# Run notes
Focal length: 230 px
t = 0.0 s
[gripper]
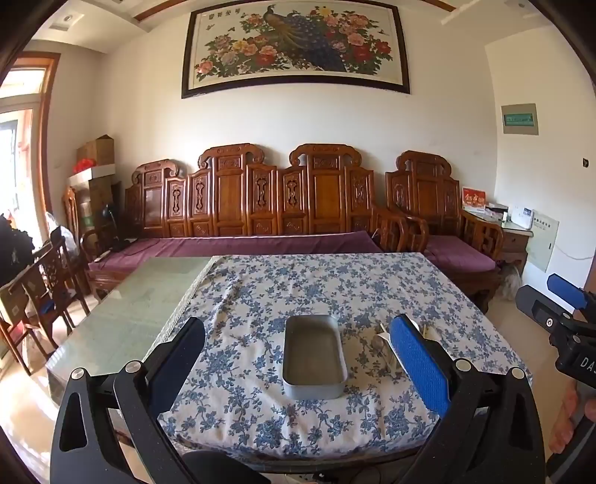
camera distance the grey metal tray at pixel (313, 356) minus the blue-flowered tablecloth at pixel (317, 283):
-11.9 inches
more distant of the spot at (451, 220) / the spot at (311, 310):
The spot at (451, 220)
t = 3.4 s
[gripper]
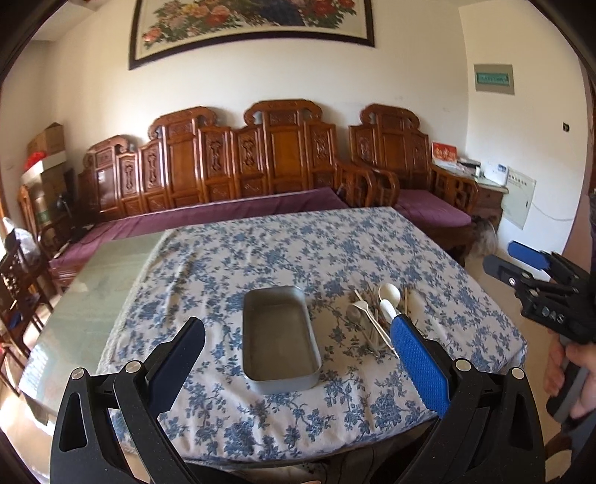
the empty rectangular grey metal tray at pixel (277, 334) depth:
16.9 inches
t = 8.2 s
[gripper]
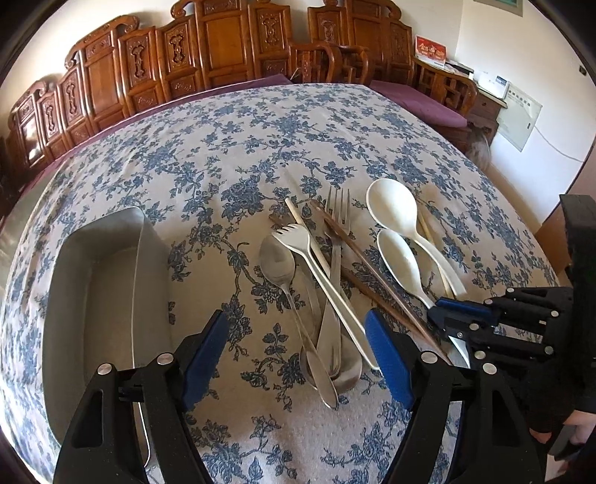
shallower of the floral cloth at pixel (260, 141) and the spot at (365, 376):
The spot at (365, 376)
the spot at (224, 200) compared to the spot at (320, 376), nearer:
The spot at (320, 376)
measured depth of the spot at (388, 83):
37.7 inches
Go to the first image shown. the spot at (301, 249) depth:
52.8 inches
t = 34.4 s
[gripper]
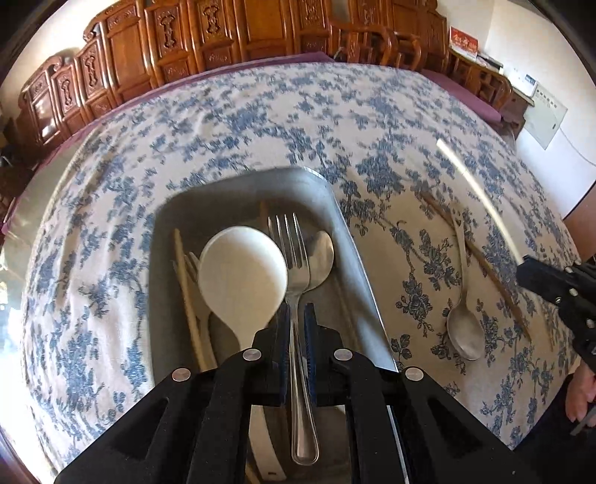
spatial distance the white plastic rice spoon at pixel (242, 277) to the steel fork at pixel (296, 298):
1.7 inches
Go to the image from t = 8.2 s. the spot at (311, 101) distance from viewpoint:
17.0 inches
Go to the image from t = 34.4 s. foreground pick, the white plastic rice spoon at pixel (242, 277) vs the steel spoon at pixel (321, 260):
The white plastic rice spoon
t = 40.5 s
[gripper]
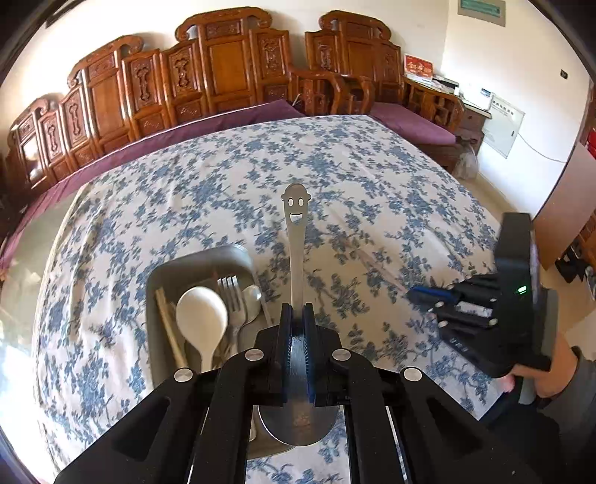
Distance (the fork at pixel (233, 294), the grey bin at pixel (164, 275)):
3.3 inches
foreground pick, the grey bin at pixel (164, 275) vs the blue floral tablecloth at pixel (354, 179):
The grey bin
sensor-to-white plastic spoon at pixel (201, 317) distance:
8.3 inches
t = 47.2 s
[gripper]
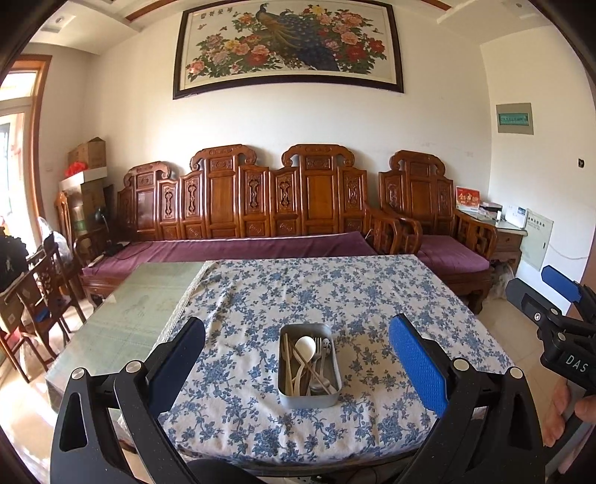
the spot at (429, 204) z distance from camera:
62.5 inches
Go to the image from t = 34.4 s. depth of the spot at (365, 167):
9.1 inches
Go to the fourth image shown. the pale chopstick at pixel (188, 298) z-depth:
5.4 inches
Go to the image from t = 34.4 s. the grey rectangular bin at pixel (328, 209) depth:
6.2 inches
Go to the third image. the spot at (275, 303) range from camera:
7.0 inches
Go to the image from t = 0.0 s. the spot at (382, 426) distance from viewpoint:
12.0 inches
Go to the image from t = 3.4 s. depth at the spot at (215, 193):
56.5 inches
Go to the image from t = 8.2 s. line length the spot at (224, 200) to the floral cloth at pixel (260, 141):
5.2 inches
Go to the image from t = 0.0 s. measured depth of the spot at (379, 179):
63.6 inches
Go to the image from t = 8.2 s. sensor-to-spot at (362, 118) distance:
15.1 inches
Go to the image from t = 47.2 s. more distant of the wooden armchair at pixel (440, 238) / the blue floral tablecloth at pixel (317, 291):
The wooden armchair
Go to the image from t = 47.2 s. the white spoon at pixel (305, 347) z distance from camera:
19.7 inches
